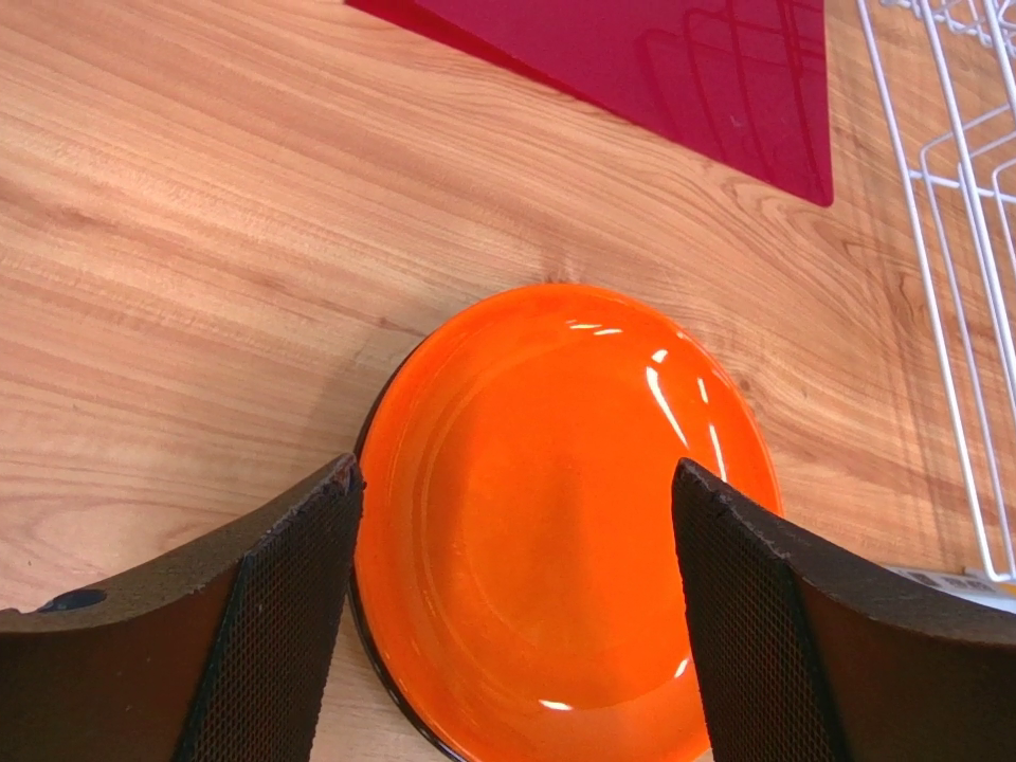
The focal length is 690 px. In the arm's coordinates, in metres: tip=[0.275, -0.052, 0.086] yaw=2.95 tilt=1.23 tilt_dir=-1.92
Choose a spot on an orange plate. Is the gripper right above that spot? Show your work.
Orange plate: pixel (548, 405)
Where the gripper would land: (440, 506)
Error right in the picture ≈ 0.035 m
Error up in the picture ≈ 0.034 m
Picture right, in the arm's axes = (cos(yaw), sin(yaw)) = (cos(2.95), sin(2.95)) = (-0.982, 0.190)
Picture up, in the arm's axes = (-sin(yaw), cos(yaw)) = (-0.190, -0.982)
Move = error right · picture right + error up · picture up = 0.035 · (-0.982, 0.190) + 0.034 · (-0.190, -0.982) = (-0.041, -0.027) m
Target = tip + move = (0.275, -0.052) + (-0.041, -0.027) = (0.234, -0.079) m
Length of the move = √((-0.041)² + (-0.027)²) = 0.049 m
Lined up (within 0.02 m)? 0.049 ≥ 0.02, so no
